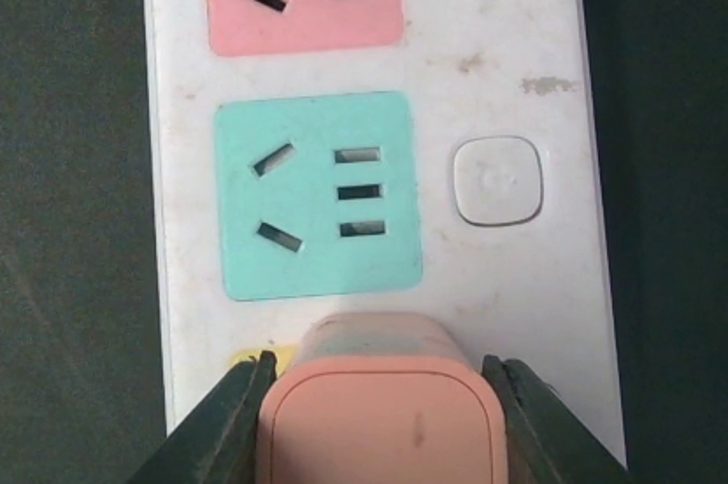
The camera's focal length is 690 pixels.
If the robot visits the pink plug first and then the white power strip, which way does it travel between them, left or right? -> right
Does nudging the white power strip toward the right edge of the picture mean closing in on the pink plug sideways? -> no
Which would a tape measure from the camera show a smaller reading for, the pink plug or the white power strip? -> the pink plug
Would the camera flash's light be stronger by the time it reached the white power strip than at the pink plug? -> no
